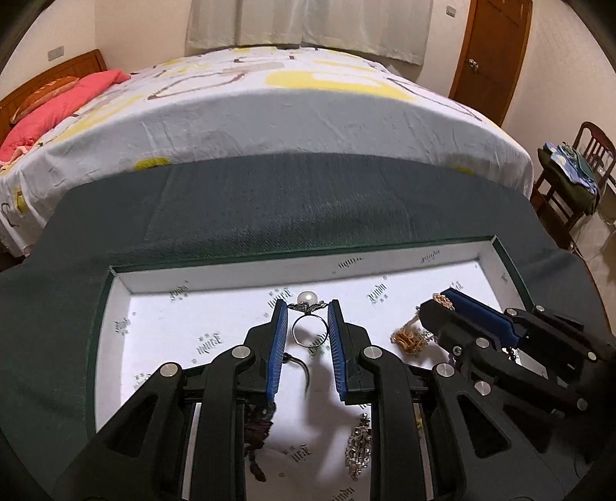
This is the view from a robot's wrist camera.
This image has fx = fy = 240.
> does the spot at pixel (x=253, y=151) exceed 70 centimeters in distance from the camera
no
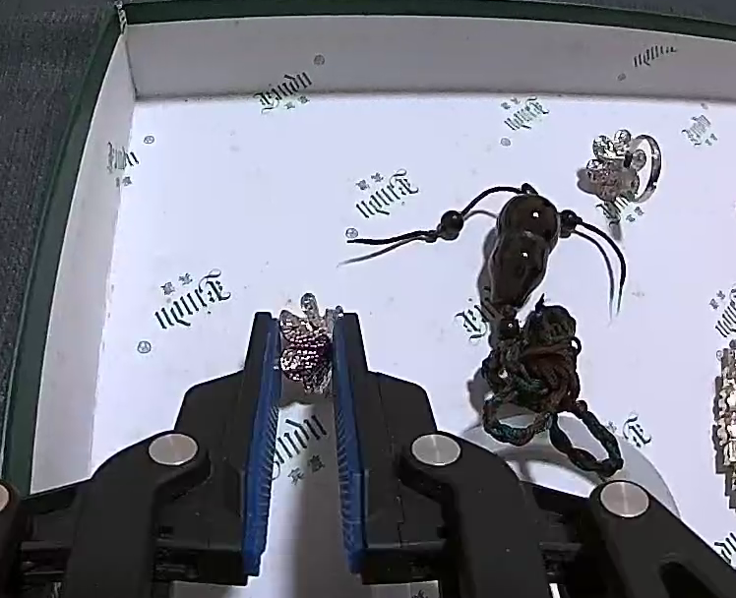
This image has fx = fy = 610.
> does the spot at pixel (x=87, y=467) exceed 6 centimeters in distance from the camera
yes
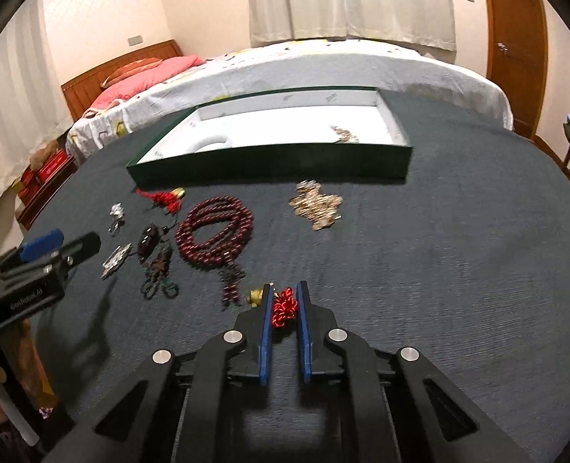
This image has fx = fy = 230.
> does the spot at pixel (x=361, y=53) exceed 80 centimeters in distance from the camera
no
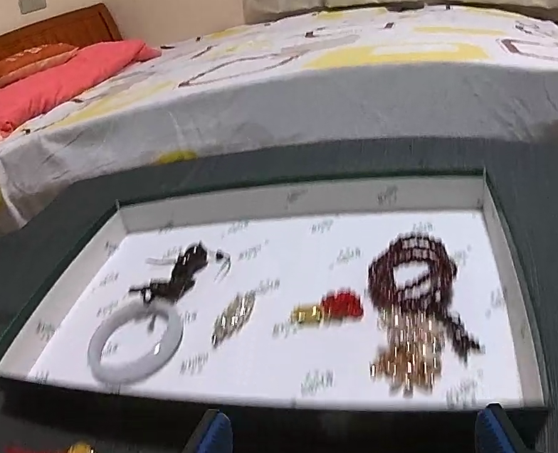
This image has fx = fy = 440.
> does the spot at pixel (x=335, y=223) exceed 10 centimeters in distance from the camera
yes
